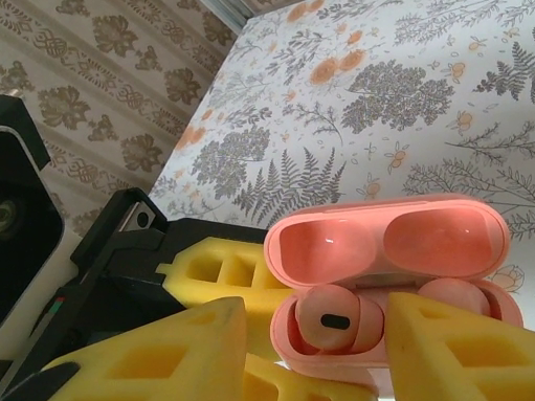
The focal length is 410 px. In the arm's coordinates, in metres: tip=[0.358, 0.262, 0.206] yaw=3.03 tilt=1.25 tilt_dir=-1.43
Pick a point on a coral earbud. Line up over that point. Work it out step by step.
Coral earbud: at (338, 321)
Where the gripper would land: (323, 316)
Gap right in the image: about 0.002 m
Gap up in the image: about -0.001 m
Image right, in the arm's axes = (cos(yaw), sin(yaw)) = (cos(3.03), sin(3.03)) = (-0.994, 0.111)
Image up, in the arm's axes = (-sin(yaw), cos(yaw)) = (-0.111, -0.994)
Move = gap right * image right + gap up * image up = 0.002 * (-0.994, 0.111) + (-0.001) * (-0.111, -0.994) = (-0.002, 0.001) m
Goal = tip + move = (0.358, 0.262) + (-0.002, 0.001) = (0.356, 0.263) m
Distance to move = sqrt((-0.002)^2 + 0.001^2) = 0.002 m
Lined up to begin with (within 0.02 m)? 0.002 < 0.02, so yes
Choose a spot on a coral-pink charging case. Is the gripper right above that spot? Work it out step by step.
Coral-pink charging case: at (374, 248)
Where the gripper would land: (323, 316)
Gap right in the image: about 0.013 m
Gap up in the image: about 0.016 m
Image right, in the arm's axes = (cos(yaw), sin(yaw)) = (cos(3.03), sin(3.03)) = (-0.994, 0.111)
Image up, in the arm's axes = (-sin(yaw), cos(yaw)) = (-0.111, -0.994)
Move = gap right * image right + gap up * image up = 0.013 * (-0.994, 0.111) + 0.016 * (-0.111, -0.994) = (-0.015, -0.014) m
Goal = tip + move = (0.358, 0.262) + (-0.015, -0.014) = (0.343, 0.248) m
Distance to move = sqrt((-0.015)^2 + (-0.014)^2) = 0.021 m
Lined up (within 0.02 m)? 0.021 >= 0.02, so no
